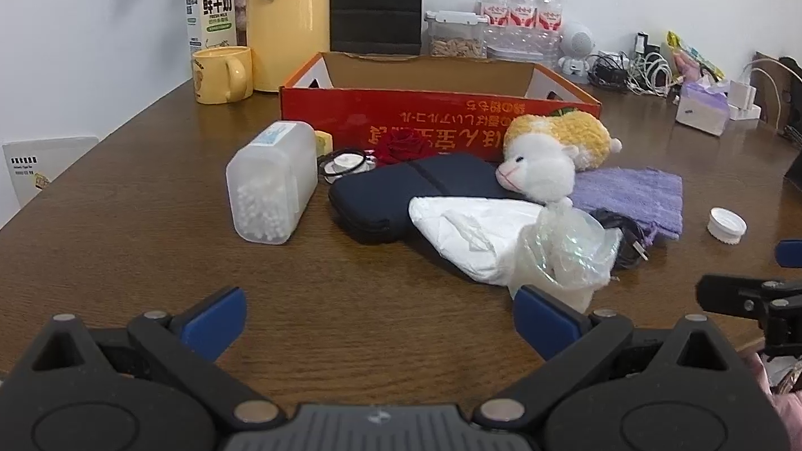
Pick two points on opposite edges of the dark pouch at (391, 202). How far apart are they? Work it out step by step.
Actual size ~ 13.3 cm
Edges: (333, 217), (496, 177)
Size in the image = sqrt((496 - 333)**2 + (217 - 177)**2) = 168 px
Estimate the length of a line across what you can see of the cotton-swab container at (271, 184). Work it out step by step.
Actual size ~ 8.9 cm
Edges: (270, 124), (273, 245)
Size in the image = sqrt((273 - 270)**2 + (245 - 124)**2) = 121 px
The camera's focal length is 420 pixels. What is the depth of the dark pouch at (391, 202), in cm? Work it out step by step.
Depth = focal length * actual size / size in the image = 420 * 13.3 / 168 = 33.2 cm
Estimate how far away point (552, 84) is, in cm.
52.1
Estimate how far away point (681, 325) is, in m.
0.078
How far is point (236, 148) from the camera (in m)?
0.442
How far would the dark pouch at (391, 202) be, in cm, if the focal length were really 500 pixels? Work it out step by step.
Depth = focal length * actual size / size in the image = 500 * 13.3 / 168 = 39.6 cm
